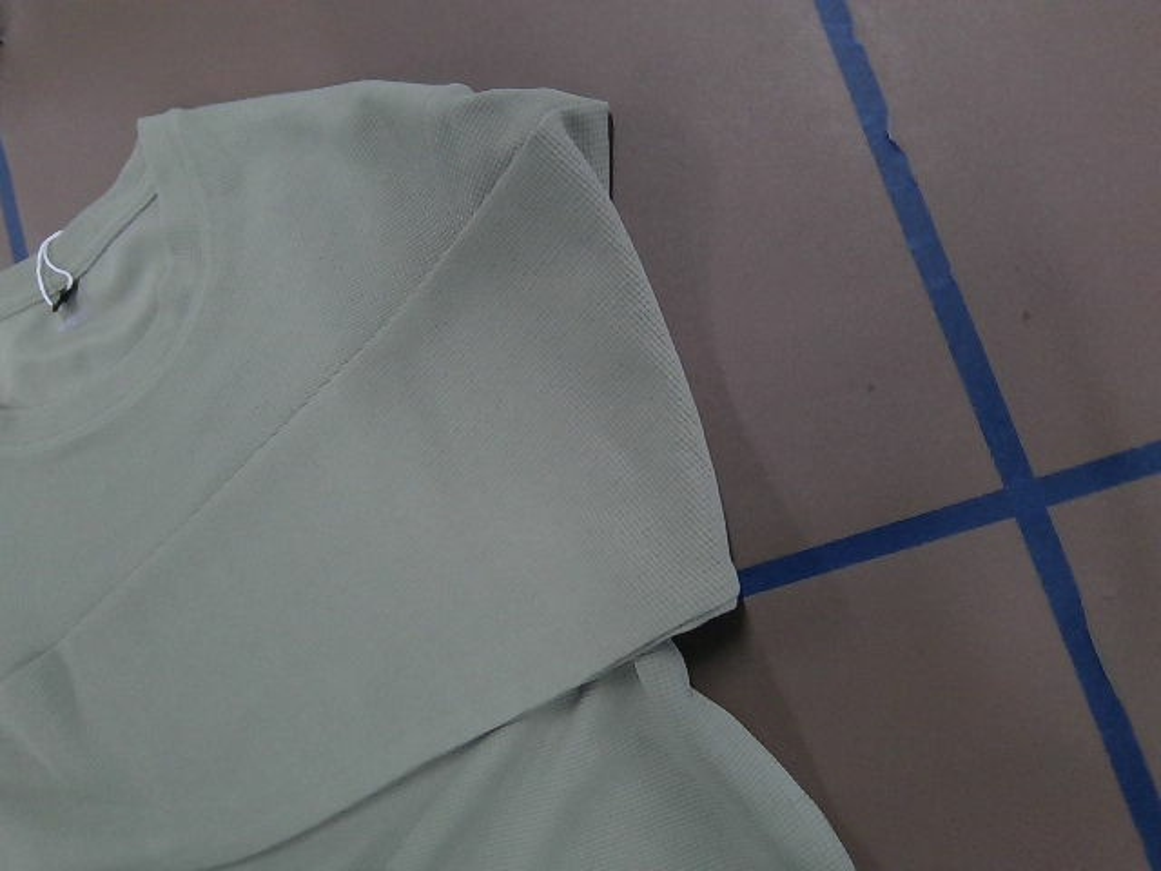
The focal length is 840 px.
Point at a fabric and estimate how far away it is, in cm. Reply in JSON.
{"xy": [356, 472], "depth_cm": 35.8}
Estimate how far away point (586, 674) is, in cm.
30.9
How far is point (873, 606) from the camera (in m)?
0.294
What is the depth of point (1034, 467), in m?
0.280
